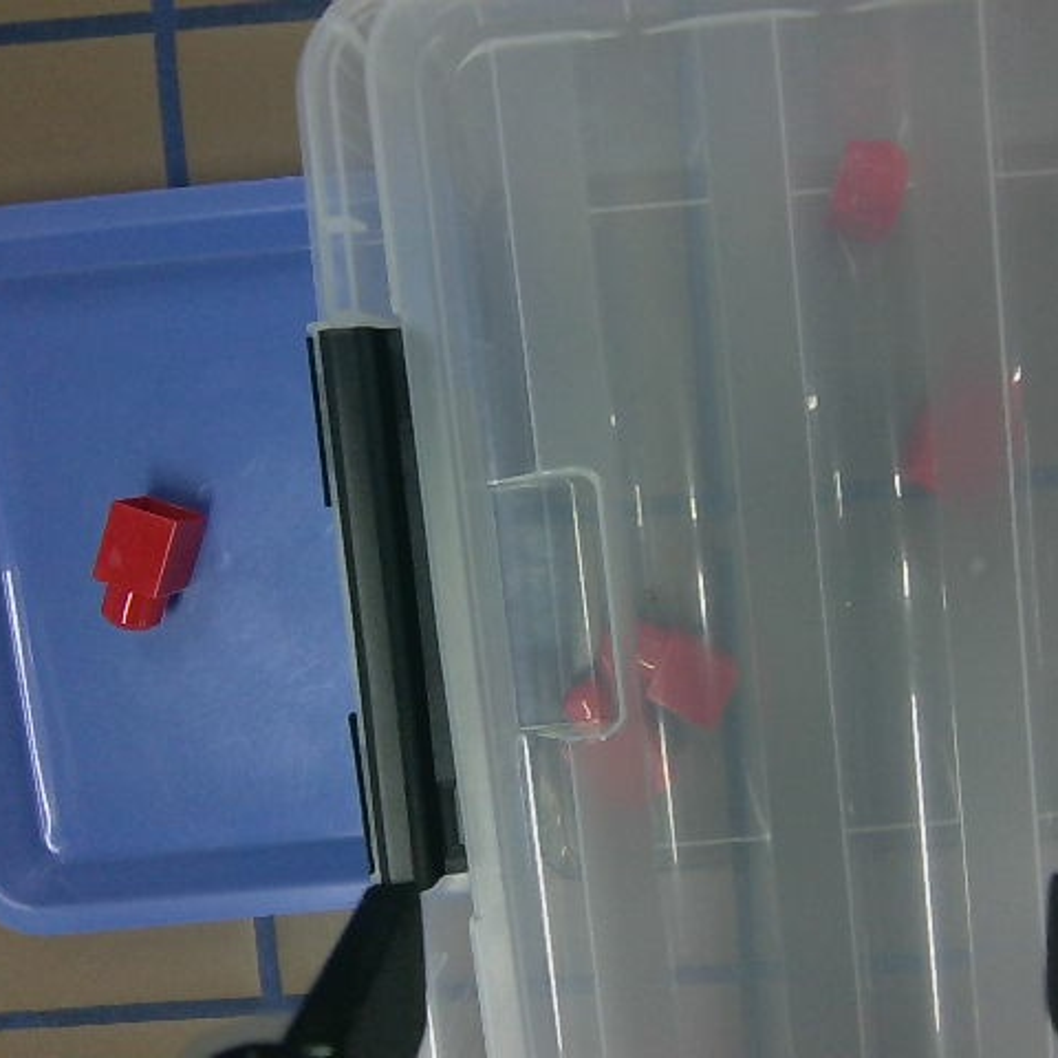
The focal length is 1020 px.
What is the true 3D distance from the handle @ (x=391, y=618) to the red block @ (x=144, y=560) (mm)?
Answer: 200mm
Actual length of the red block @ (x=144, y=560), please. Measure in mm.
Answer: 60mm
